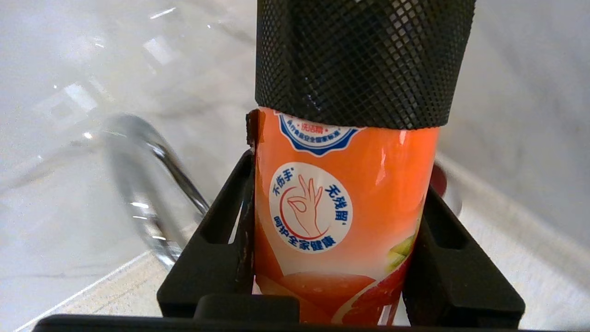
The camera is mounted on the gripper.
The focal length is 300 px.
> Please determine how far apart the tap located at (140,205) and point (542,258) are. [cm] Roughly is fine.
60
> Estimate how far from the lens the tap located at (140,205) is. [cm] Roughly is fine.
45
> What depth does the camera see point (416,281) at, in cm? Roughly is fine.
9
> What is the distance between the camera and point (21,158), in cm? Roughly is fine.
36
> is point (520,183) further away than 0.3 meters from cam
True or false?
True.
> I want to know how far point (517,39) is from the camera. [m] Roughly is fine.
0.33
